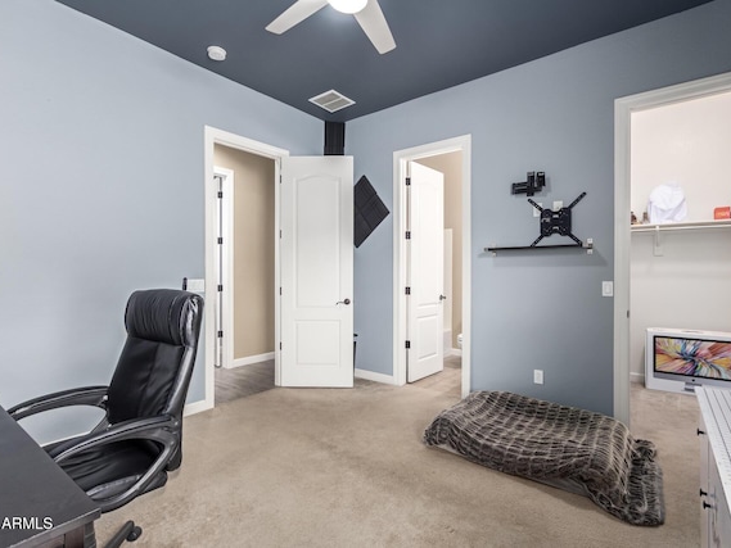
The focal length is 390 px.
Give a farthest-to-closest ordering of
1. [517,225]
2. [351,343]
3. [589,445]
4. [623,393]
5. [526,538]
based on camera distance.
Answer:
1. [351,343]
2. [517,225]
3. [623,393]
4. [589,445]
5. [526,538]

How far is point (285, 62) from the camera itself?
3.17 metres

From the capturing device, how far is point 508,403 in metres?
2.94

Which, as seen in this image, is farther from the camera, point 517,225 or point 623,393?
point 517,225

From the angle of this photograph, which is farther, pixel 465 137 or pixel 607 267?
pixel 465 137

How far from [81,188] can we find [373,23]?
2.17 m

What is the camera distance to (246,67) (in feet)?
10.7

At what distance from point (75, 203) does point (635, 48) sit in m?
3.99

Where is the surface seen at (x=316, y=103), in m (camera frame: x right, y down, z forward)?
(-0.49, -1.73, 3.92)

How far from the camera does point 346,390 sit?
381cm

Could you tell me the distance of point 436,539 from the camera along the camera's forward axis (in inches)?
67.2

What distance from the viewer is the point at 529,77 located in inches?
124

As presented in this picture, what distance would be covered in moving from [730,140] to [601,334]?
2.58 m

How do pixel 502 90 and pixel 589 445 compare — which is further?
pixel 502 90

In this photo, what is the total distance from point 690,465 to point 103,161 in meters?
4.28

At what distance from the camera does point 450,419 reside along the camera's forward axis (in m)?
2.59

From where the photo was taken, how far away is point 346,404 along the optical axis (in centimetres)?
342

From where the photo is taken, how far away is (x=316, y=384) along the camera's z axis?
3.92m

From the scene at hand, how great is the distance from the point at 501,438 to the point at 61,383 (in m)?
2.85

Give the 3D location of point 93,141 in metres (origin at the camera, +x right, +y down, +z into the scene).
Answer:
(-1.87, -0.91, 2.69)

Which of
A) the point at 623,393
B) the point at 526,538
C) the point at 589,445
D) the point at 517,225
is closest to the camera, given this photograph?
the point at 526,538

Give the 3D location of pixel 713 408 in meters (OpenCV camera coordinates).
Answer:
(0.96, 0.37, 1.04)

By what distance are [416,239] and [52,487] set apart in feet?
11.9
